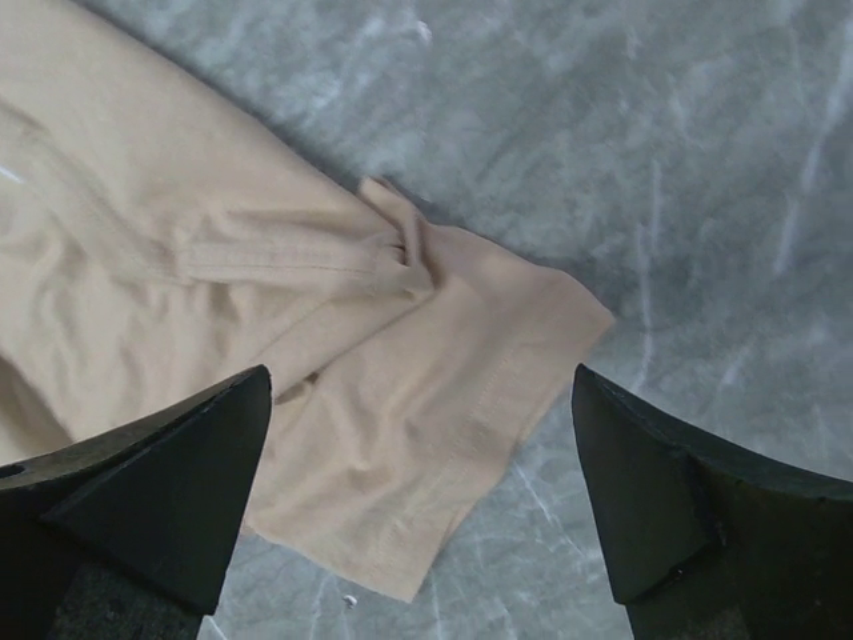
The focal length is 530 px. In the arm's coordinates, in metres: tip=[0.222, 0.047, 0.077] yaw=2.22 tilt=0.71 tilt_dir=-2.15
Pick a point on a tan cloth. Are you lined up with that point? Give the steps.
Tan cloth: at (179, 254)
Where the gripper would land, going straight down: (472, 329)
Offset right in the image ≈ -0.138 m
Offset up in the image ≈ 0.028 m
Image right, in the arm's axes = (cos(yaw), sin(yaw)) = (cos(2.22), sin(2.22)) = (-0.605, 0.797)
Image up, in the arm's axes = (-sin(yaw), cos(yaw)) = (-0.797, -0.605)
Move = offset right * image right + offset up * image up = -0.138 * (-0.605, 0.797) + 0.028 * (-0.797, -0.605) = (0.061, -0.127) m
Target = tip + move = (0.222, 0.047) + (0.061, -0.127) = (0.283, -0.080) m
Length of the move = sqrt(0.061^2 + (-0.127)^2) = 0.141 m
Lined up (within 0.02 m)? 0.141 >= 0.02, so no
